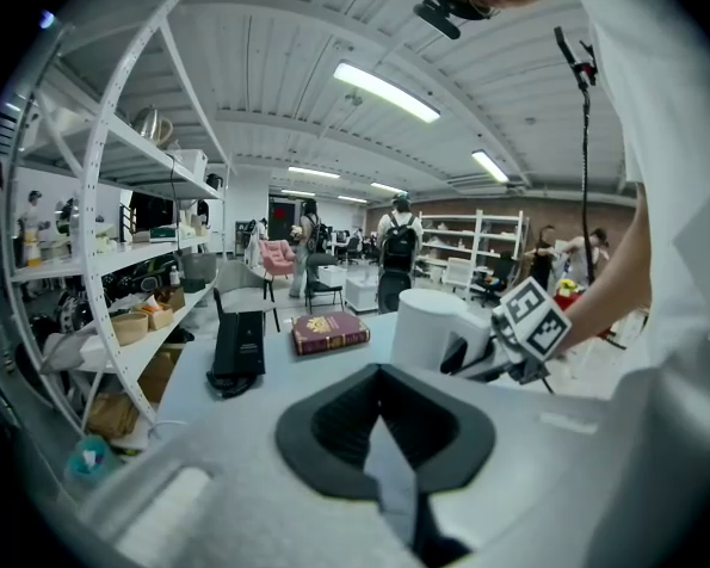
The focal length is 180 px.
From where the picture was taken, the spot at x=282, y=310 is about 7.8 feet away.
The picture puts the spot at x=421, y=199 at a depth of 16.6 feet.
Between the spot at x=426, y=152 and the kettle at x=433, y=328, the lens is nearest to the kettle at x=433, y=328.
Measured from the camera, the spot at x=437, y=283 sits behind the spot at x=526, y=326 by 13.5 feet.
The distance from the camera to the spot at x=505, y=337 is 0.7 feet.
